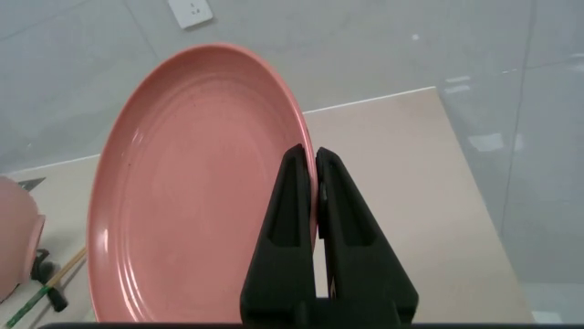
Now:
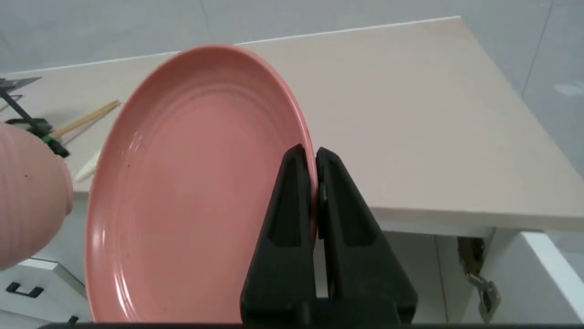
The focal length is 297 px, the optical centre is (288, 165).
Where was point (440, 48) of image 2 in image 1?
[415, 139]
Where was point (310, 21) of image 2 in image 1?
hidden
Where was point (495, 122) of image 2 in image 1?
[468, 281]
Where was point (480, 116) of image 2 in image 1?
[453, 268]
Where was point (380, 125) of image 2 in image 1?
hidden
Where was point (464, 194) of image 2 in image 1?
out of view
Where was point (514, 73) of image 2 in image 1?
[504, 123]
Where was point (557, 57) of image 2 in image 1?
[548, 104]
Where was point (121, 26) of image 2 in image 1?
[109, 122]
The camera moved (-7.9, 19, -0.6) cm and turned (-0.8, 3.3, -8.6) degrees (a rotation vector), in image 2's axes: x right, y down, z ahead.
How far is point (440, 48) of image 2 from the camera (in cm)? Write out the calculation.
Same point in image 1: (415, 139)
Lens distortion: small
With the camera's turn undone = (415, 139) rotated by (0.8, -3.3, 8.6) degrees = (398, 153)
Disparity in y = 153 - 48 = 105 px
Pixels from centre = 153 - 165 = -12 px
Depth = (focal length · move down - pixels from centre · move ahead) / disparity = (297 · 19 - (-12) · (-0.6)) / 105 = (5643 - 7.2) / 105 = 5635.8 / 105 = 53.7 cm
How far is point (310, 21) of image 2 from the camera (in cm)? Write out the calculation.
Same point in image 1: hidden, so can't triangulate
Estimated depth ≈ 74.6 cm
